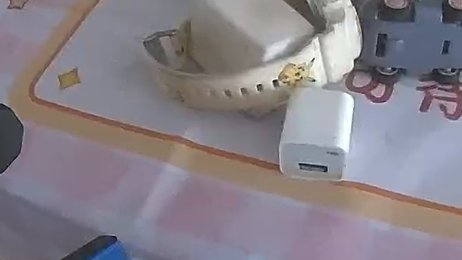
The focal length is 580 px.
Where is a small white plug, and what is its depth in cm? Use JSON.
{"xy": [316, 135], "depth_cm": 22.7}
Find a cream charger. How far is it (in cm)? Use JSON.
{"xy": [245, 24], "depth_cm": 24.0}
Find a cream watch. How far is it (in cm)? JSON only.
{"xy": [260, 82], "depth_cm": 23.8}
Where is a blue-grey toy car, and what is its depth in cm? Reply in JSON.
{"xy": [420, 32], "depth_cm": 25.7}
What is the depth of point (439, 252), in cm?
21.9
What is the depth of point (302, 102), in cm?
23.6
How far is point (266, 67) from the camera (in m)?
0.23
